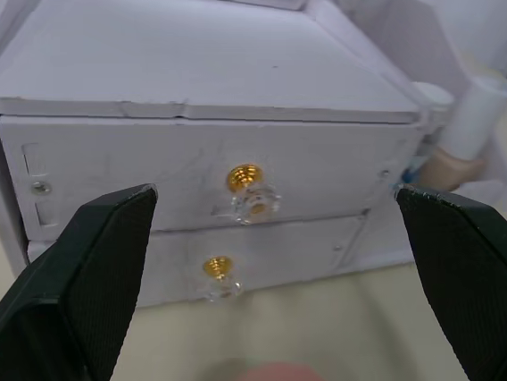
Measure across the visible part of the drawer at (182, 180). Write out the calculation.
Physical size: about 15.5 cm
Opposite edges: (12, 178), (392, 183)
Size in the image = sqrt((392 - 12)^2 + (183 - 178)^2) = 380 px
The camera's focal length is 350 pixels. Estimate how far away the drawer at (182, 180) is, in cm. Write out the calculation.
Distance = focal length * physical size / size in the image = 350 * 15.5 / 380 = 14.3 cm
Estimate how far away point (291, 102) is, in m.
0.127
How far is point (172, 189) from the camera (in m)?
0.129
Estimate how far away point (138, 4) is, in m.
0.189
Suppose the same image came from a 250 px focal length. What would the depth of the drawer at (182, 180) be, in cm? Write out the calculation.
Distance = focal length * physical size / size in the image = 250 * 15.5 / 380 = 10.2 cm
